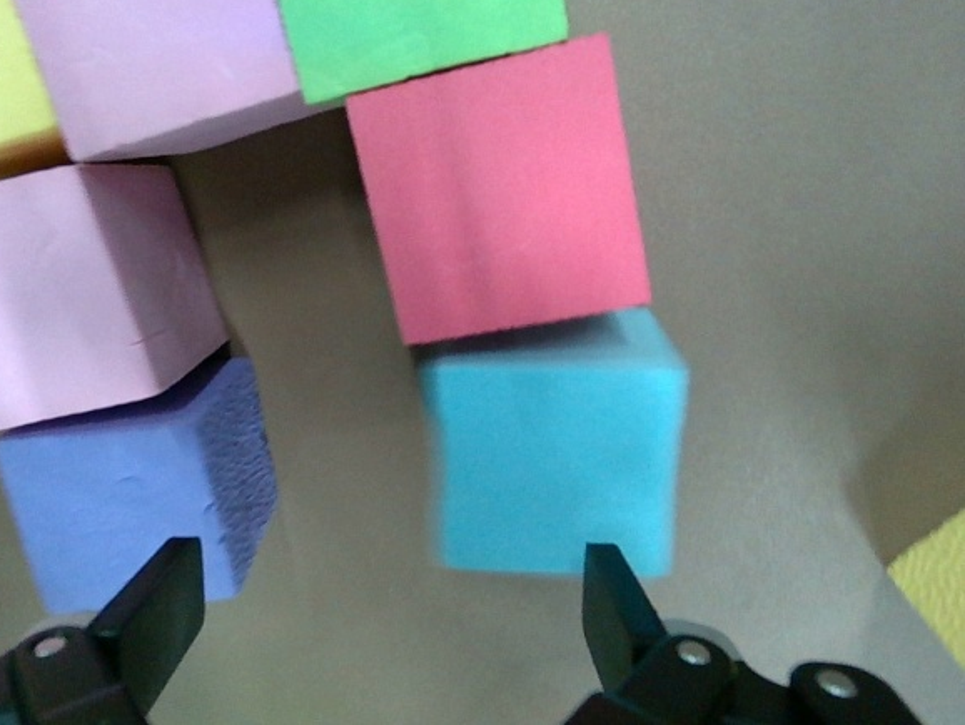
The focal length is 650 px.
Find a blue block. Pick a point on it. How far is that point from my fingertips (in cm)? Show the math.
Where the fingertips would meet: at (395, 576), depth ≈ 16.4 cm
Blue block: at (558, 416), depth ≈ 15.5 cm
Forward = object depth - fingertip depth = 15.5 - 16.4 = -0.9 cm
Right of the fingertips ≈ 4.0 cm
Down from the fingertips ≈ -4.2 cm
Distance = sqrt(forward^2 + right^2 + down^2) = sqrt((-0.9)^2 + 4.0^2 + (-4.2)^2) = 5.9 cm
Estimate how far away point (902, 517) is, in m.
0.21
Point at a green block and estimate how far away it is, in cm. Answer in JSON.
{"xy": [388, 2], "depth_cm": 13.5}
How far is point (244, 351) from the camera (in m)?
0.23
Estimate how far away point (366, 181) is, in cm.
14.8
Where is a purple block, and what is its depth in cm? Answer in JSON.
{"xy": [151, 19], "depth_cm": 14.4}
